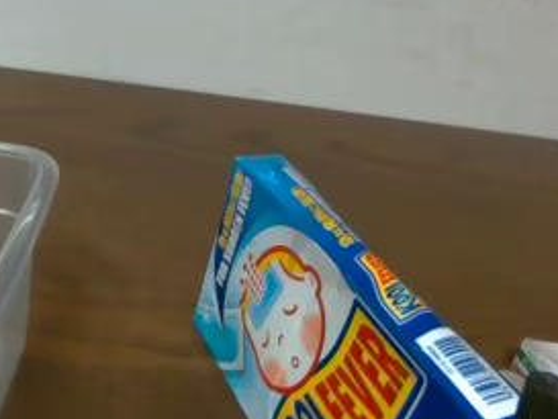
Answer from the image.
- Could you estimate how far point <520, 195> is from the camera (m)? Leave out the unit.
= 0.572
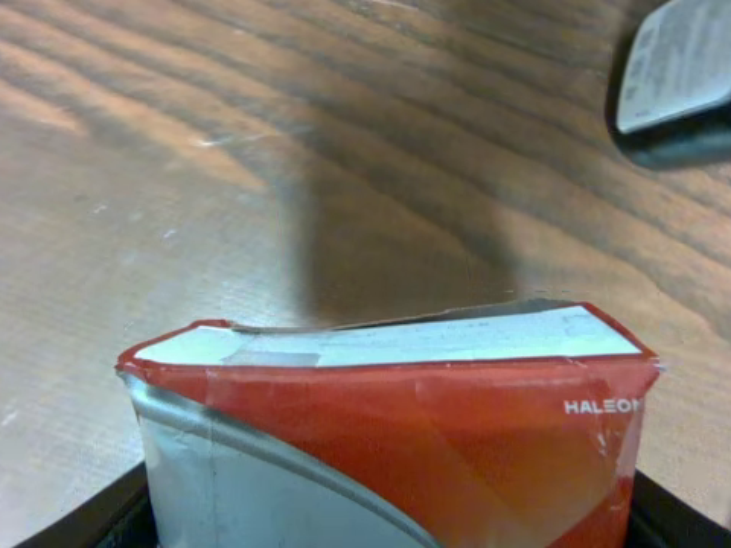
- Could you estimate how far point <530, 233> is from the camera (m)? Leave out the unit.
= 0.166
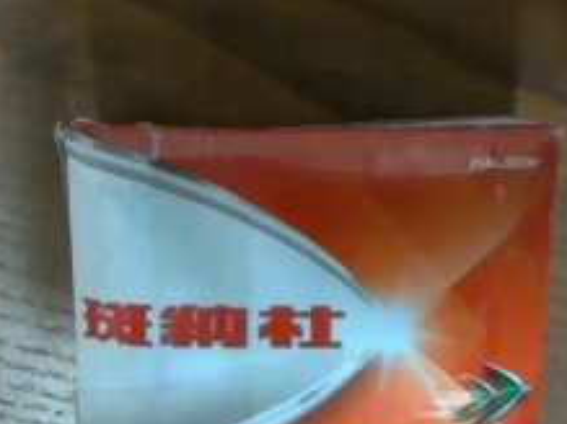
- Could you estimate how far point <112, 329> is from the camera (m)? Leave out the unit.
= 0.116
